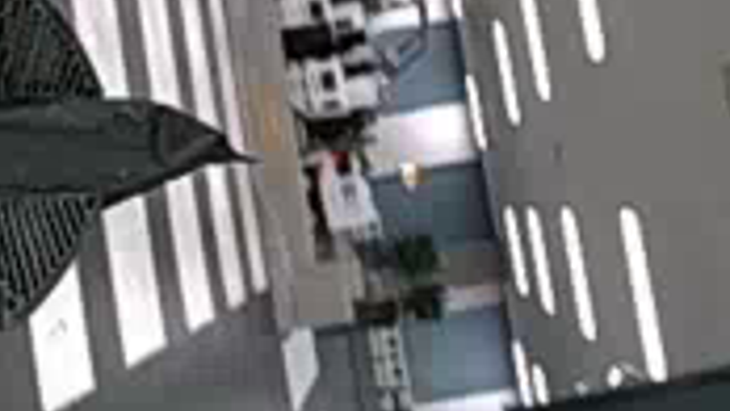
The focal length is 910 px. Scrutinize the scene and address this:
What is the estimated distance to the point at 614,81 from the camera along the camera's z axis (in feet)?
20.092

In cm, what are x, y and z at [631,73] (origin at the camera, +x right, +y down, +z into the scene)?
(168.4, -83.9, 566.0)

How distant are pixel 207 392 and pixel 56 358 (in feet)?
5.341

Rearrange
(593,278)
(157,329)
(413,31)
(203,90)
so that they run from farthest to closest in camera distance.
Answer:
(413,31) → (593,278) → (203,90) → (157,329)

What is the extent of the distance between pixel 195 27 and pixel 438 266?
7.336 metres

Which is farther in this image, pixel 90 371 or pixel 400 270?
pixel 400 270

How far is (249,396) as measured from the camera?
5.009 m

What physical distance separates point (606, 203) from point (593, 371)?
7.492 ft

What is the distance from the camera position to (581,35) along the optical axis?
674.0 cm

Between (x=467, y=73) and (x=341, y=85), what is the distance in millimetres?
3556

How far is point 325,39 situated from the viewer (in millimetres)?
9084

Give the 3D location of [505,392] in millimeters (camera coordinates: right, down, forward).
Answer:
(1936, 2553, 12628)

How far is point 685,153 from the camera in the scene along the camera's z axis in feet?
16.262

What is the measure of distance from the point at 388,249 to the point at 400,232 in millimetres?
400

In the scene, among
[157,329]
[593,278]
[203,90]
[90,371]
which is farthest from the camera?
[593,278]

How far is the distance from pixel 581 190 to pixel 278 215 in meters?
2.673

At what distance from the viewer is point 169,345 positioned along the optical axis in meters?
3.744

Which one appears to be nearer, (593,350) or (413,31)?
(593,350)

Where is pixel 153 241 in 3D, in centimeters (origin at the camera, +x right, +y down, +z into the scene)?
(-86.6, 14.2, 375.8)

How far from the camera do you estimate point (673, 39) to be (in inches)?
188.95

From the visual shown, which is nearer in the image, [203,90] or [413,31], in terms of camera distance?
[203,90]

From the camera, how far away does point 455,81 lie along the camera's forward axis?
12.341 metres

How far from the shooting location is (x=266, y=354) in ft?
19.028
